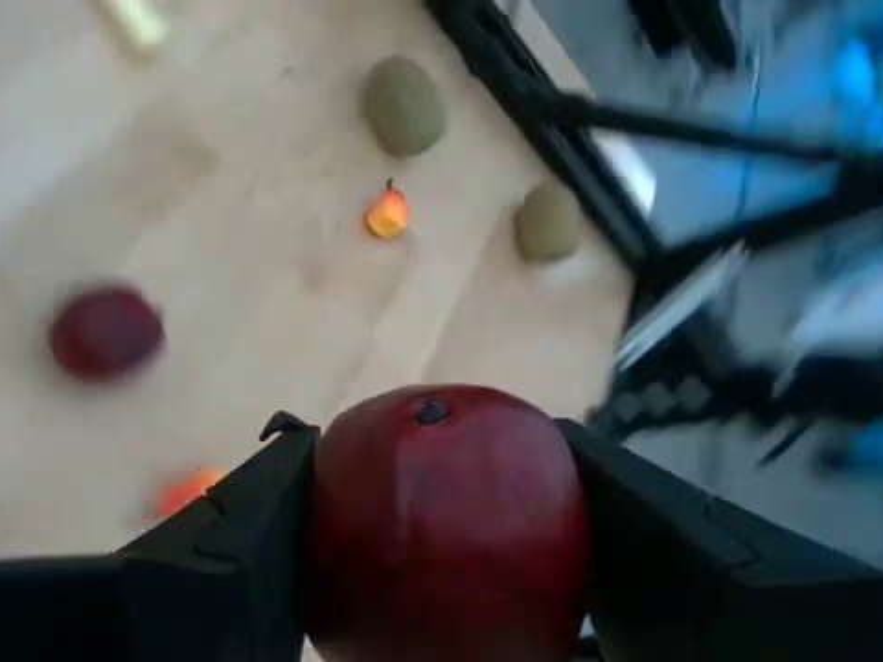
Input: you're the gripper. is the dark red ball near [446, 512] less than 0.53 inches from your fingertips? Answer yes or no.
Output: no
